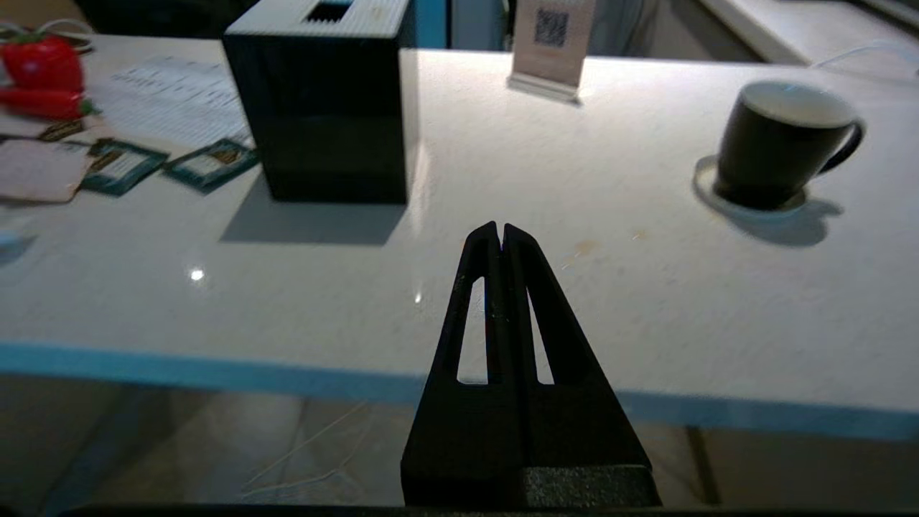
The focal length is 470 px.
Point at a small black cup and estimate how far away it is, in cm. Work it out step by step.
Position in the image: (775, 143)
Opposite edges: (767, 209), (809, 85)
Apparent size = sqrt((809 - 767)^2 + (209 - 85)^2) = 131 px
Physical size ≈ 11.6 cm
Distance = focal length * physical size / apparent size = 470 * 11.6 / 131 = 41.6 cm
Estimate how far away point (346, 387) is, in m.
0.310
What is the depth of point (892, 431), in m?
0.299
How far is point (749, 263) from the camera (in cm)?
38.8
